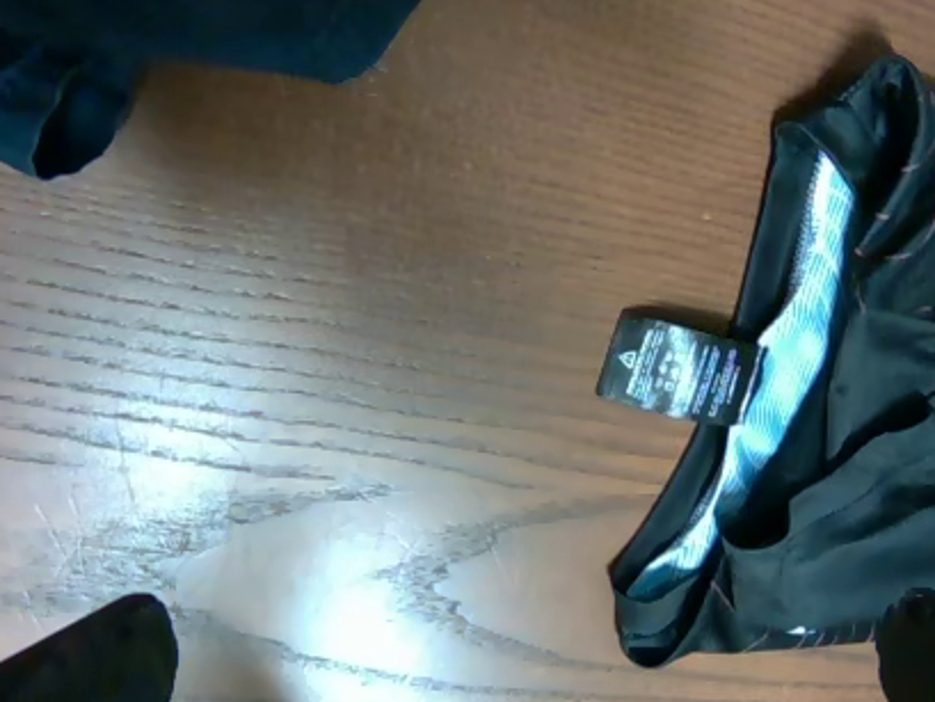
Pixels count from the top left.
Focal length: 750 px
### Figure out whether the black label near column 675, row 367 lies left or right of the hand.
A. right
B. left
A

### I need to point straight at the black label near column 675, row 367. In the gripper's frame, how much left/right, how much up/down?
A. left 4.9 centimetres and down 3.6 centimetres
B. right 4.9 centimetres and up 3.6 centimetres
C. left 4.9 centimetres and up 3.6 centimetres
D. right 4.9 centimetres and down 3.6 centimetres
D

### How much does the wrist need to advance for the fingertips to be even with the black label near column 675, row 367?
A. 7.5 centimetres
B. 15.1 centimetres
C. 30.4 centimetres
B

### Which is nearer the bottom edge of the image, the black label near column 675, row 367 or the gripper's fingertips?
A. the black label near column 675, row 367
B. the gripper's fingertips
B

